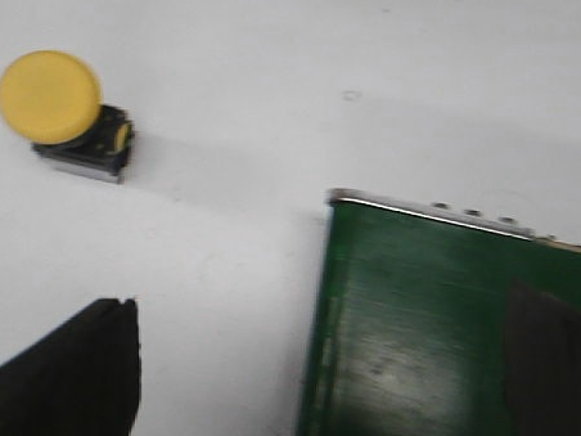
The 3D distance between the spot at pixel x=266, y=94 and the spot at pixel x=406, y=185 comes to 8.7 cm.
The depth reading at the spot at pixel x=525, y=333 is 11.4 cm.
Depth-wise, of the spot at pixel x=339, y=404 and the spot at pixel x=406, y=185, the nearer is the spot at pixel x=339, y=404.
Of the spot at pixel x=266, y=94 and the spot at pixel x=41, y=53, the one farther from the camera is the spot at pixel x=266, y=94.
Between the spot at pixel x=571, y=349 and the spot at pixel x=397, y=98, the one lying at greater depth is the spot at pixel x=397, y=98.
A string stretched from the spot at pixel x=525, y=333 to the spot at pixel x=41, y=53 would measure 21.3 cm.
